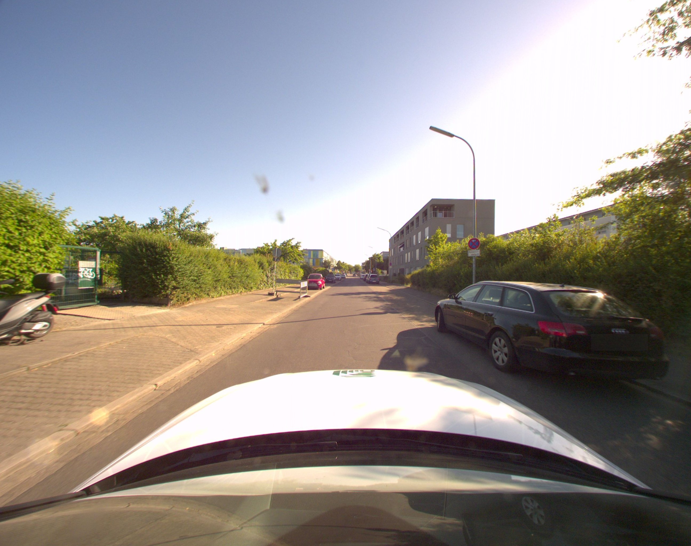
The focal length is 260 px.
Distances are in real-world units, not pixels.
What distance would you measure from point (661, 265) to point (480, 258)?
8.99 meters

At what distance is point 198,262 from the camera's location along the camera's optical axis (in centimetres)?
1099

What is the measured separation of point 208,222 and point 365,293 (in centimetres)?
1139

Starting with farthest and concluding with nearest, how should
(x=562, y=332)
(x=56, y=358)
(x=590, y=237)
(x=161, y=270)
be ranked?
(x=161, y=270), (x=590, y=237), (x=56, y=358), (x=562, y=332)

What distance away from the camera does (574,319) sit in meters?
3.36

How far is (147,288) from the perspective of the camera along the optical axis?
9.44 meters

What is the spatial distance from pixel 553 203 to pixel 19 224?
454 inches

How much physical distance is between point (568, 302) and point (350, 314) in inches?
253

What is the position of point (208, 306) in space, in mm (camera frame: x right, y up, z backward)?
(-5663, -1362, -10284)

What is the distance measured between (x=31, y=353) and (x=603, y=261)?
1293 centimetres

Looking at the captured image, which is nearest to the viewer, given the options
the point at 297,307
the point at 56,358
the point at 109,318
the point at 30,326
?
the point at 56,358

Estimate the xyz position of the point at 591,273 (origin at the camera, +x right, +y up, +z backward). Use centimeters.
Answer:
(649, -7, -696)

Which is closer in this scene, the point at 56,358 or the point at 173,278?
the point at 56,358

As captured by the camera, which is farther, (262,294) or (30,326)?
(262,294)

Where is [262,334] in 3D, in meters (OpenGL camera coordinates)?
(-2.22, -1.57, -6.55)

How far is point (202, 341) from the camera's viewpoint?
18.4ft

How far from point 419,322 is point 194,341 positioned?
6252 millimetres

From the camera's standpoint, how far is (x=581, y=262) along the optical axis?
8.11 meters

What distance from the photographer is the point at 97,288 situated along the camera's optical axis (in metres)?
8.41

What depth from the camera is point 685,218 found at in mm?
5247

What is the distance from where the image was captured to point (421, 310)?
1106 centimetres

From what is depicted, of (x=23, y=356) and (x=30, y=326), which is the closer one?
(x=23, y=356)

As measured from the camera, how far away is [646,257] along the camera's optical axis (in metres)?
5.83
